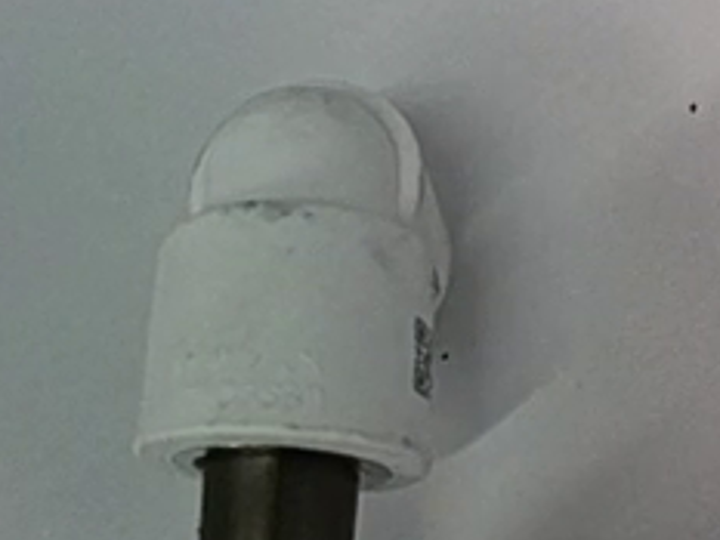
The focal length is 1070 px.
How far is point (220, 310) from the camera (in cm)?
13.5
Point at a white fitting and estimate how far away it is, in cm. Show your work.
Pixel: (307, 266)
Edge pixels: (159, 265), (439, 295)
Size in pixels = √((439 - 159)² + (295 - 265)²) = 282 px
Real size ≈ 3.9 cm
Depth = focal length · real size / size in pixels = 1070 · 3.9 / 282 = 14.8 cm
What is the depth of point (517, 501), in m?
0.17
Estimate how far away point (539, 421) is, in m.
0.17
